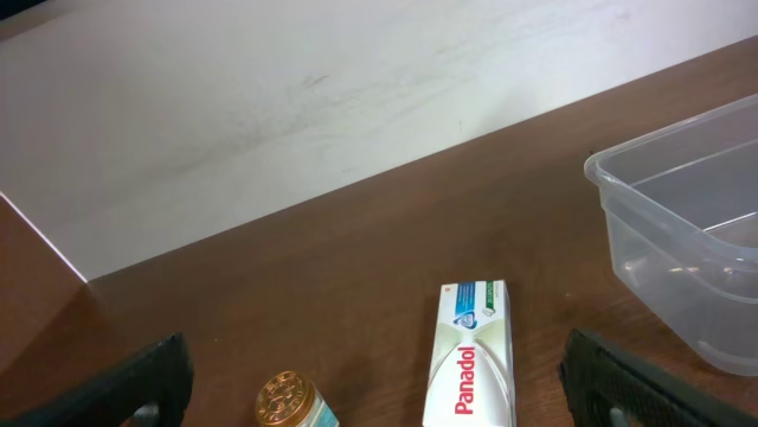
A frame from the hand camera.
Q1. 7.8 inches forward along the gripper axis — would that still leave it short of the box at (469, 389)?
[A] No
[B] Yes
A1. [A] No

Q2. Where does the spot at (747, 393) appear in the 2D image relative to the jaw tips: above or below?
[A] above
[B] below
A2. [B] below

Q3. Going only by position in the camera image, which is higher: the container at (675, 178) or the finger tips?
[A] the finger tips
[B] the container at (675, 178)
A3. [B] the container at (675, 178)

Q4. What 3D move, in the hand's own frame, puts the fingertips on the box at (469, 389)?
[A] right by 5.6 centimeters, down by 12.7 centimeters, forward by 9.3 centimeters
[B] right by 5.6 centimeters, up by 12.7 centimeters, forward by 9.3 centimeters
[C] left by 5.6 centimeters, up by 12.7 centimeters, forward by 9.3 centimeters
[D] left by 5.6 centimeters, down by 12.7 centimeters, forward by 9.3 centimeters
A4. [A] right by 5.6 centimeters, down by 12.7 centimeters, forward by 9.3 centimeters

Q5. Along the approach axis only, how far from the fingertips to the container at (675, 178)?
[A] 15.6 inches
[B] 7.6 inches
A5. [B] 7.6 inches

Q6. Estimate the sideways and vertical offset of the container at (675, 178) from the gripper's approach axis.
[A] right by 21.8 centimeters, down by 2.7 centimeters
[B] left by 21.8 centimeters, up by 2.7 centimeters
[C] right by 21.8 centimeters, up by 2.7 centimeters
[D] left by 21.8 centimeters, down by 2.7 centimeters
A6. [A] right by 21.8 centimeters, down by 2.7 centimeters

